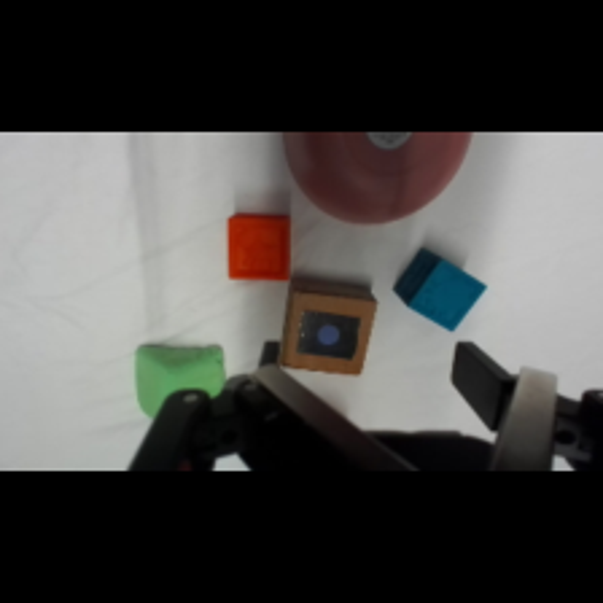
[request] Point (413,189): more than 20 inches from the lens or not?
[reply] Nope.
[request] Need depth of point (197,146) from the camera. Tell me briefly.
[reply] Around 12.2 inches.
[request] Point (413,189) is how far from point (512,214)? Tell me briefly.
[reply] They're about 5.1 inches apart.
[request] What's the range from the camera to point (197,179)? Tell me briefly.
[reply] Its depth is about 12.5 inches.
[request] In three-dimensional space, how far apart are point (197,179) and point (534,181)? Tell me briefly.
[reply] Straight line: 13.3 inches.
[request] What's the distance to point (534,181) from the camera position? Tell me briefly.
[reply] The camera is 13.0 inches from point (534,181).
